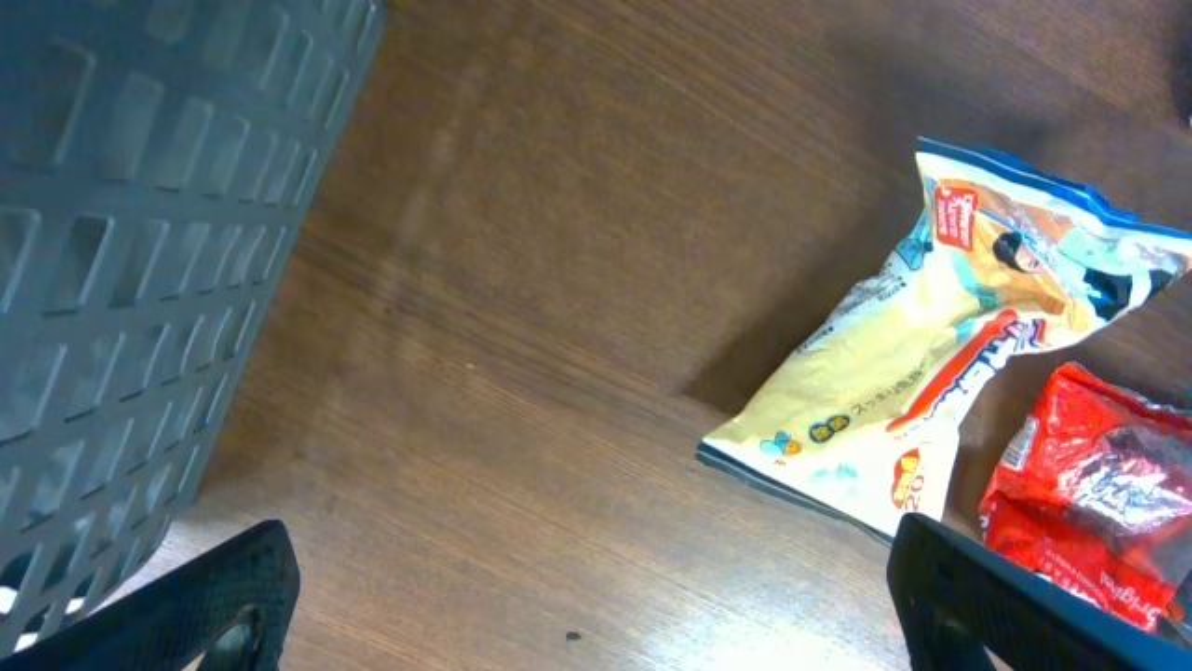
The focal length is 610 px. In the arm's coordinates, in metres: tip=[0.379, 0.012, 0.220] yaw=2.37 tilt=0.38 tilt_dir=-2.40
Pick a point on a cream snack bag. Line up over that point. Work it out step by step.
Cream snack bag: pixel (1025, 263)
Going straight down, the gripper lands at: (585, 364)
Gap right in the picture: about 0.172 m
Gap up in the picture: about 0.053 m
Picture right, in the arm's axes = (cos(yaw), sin(yaw)) = (cos(2.37), sin(2.37)) = (-0.717, 0.697)
Picture up, in the arm's axes = (-sin(yaw), cos(yaw)) = (-0.697, -0.717)
Move = gap right * picture right + gap up * picture up = 0.172 * (-0.717, 0.697) + 0.053 * (-0.697, -0.717) = (-0.160, 0.082) m
Goal = tip + move = (0.379, 0.012) + (-0.160, 0.082) = (0.219, 0.094) m
Length of the move = sqrt((-0.160)^2 + 0.082^2) = 0.180 m
Lined up before the move (within 0.02 m)? 0.180 >= 0.02, so no
